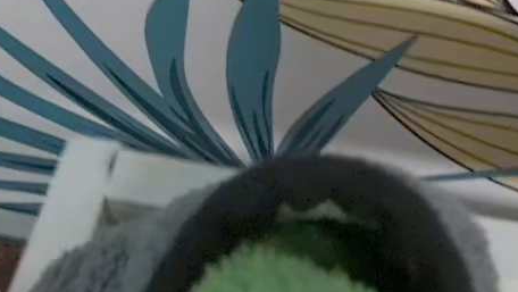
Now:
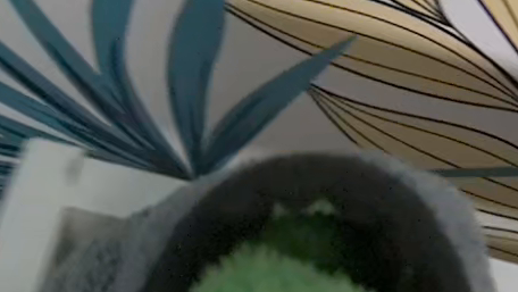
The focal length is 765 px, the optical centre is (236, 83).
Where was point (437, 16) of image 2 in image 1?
[502, 7]
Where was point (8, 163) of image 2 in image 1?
hidden
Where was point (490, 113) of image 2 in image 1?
out of view
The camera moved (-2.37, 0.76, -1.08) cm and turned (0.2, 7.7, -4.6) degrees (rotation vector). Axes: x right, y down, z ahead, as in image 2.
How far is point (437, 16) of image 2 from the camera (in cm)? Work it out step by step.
In image 1: (502, 7)
Lens distortion: small
Without the rotation = (502, 7) rotated by (-0.2, -7.7, 4.6) degrees = (396, 29)
Disparity in x = 396 - 437 = -41 px
Pixels from centre = 396 - 236 = 160 px
Depth = (focal length · move right - pixels from centre · move ahead) / disparity = (765 · (-2.37) - 160 · (-1.08)) / (-41) = (-1813.05 - (-172.8)) / (-41) = -1640.25 / (-41) = 40.0 cm
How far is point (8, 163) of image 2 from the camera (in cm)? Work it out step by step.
In image 1: hidden, so can't triangulate
Estimated depth ≈ 53.9 cm
